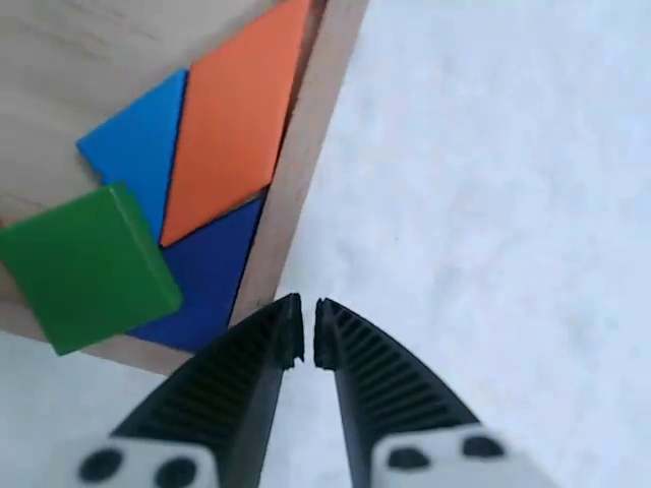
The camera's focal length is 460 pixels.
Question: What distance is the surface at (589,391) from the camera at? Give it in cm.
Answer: The camera is 14.4 centimetres from the surface at (589,391).

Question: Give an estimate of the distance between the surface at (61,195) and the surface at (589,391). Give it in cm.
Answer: 16.8 centimetres

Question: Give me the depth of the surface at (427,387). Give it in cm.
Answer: Roughly 9.2 centimetres from the viewpoint.

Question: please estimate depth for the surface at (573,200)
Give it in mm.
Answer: It's about 131 millimetres away.

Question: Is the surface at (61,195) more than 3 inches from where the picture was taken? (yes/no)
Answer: yes

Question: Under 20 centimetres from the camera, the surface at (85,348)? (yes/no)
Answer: yes

